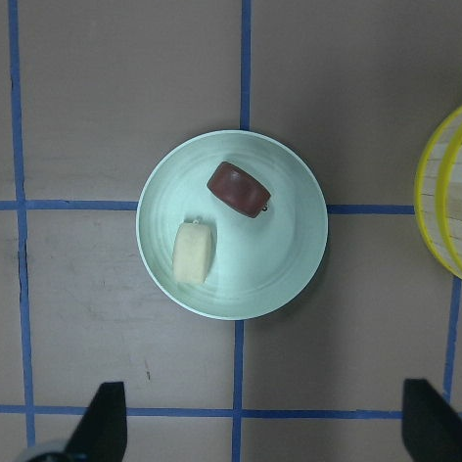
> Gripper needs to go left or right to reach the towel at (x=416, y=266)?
I can't find the towel in this picture.
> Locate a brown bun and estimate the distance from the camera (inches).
(x=239, y=189), 17.7 in
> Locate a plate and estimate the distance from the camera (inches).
(x=282, y=262), 19.6 in
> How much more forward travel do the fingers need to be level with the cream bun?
Approx. 11.8 in
